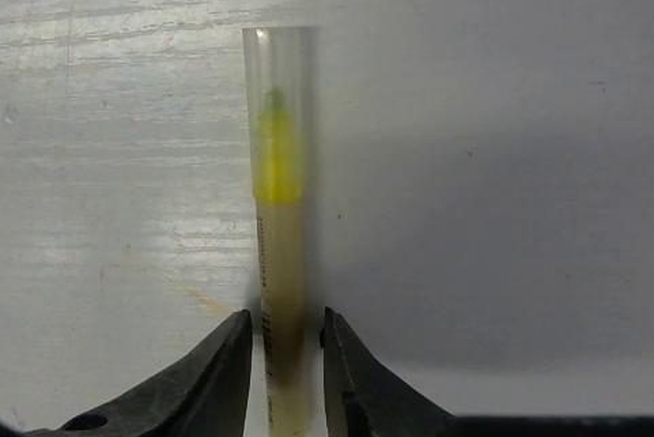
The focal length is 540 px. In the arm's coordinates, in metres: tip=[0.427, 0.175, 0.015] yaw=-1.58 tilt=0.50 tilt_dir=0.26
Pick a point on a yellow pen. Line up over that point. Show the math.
Yellow pen: pixel (273, 51)
Going straight down, the gripper lands at: (285, 326)
Error right in the image: about -0.001 m
Error up in the image: about 0.072 m
Image right, in the arm's axes = (cos(yaw), sin(yaw)) = (cos(-1.58), sin(-1.58)) = (-0.009, -1.000)
Image up, in the arm's axes = (-sin(yaw), cos(yaw)) = (1.000, -0.009)
Move = error right * image right + error up * image up = -0.001 * (-0.009, -1.000) + 0.072 * (1.000, -0.009) = (0.072, 0.000) m
Goal = tip + move = (0.427, 0.175) + (0.072, 0.000) = (0.499, 0.175) m
Length of the move = sqrt(0.072^2 + 0.000^2) = 0.072 m
Lined up already (within 0.02 m)? 0.072 >= 0.02, so no
